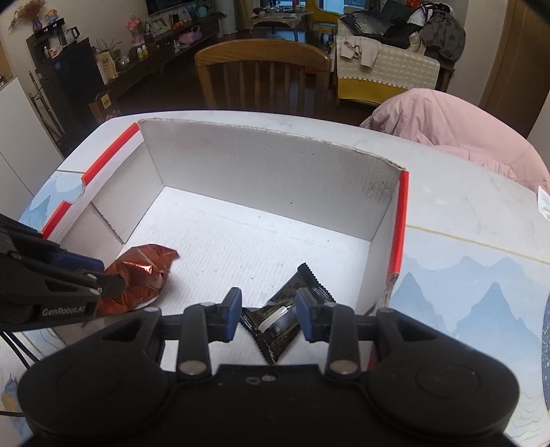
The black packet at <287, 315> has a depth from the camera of 0.199 meters.
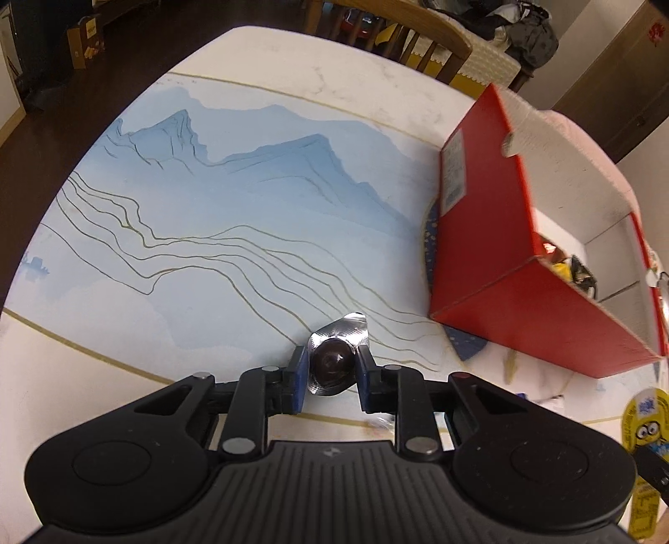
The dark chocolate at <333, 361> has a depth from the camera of 0.160 meters.
